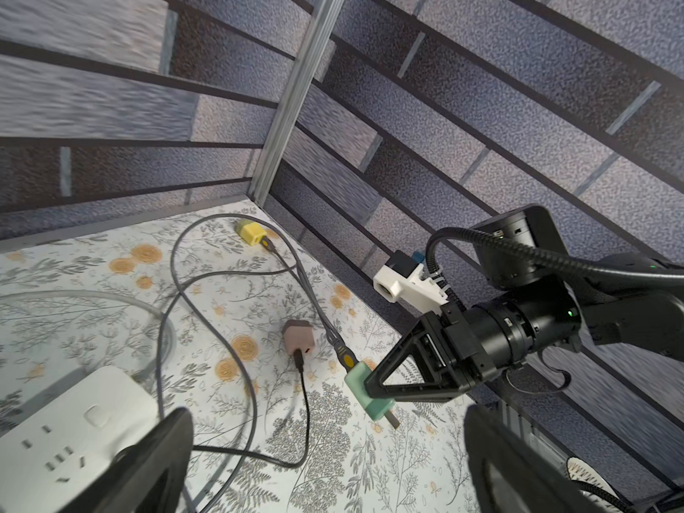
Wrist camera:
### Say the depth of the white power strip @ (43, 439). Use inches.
8.7

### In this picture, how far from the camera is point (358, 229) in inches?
26.2

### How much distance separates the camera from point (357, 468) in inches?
14.4

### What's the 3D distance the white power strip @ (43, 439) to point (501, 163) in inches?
26.1

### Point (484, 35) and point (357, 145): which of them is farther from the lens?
point (357, 145)

